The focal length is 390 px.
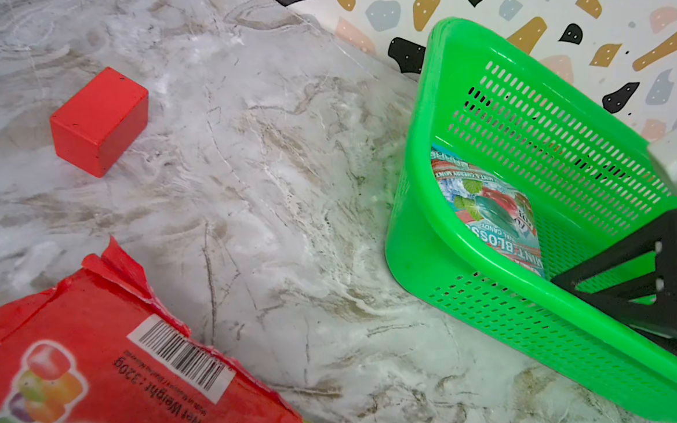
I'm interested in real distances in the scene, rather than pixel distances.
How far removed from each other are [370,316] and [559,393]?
178 mm

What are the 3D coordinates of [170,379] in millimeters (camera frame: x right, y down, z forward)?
(-69, 65, 151)

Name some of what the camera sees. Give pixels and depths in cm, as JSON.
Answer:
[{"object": "small red block", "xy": [99, 119], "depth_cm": 23.3}]

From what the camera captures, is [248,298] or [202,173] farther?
[202,173]

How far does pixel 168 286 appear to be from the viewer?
0.222m

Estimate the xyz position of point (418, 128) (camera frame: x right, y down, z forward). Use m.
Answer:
(0.048, -0.045, 0.251)

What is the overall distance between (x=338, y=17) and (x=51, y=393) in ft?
1.473

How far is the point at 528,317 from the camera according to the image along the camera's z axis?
0.248m

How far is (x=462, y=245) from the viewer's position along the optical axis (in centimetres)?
21.6

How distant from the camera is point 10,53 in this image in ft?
0.873

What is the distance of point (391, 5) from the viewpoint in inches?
18.45

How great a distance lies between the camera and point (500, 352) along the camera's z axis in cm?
30.4

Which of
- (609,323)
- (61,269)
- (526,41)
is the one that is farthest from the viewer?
(526,41)

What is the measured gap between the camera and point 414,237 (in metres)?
0.253

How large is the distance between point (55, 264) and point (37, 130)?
0.088m

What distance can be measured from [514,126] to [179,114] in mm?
307

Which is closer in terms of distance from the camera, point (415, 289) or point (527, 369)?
point (415, 289)

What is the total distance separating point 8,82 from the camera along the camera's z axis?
253 mm
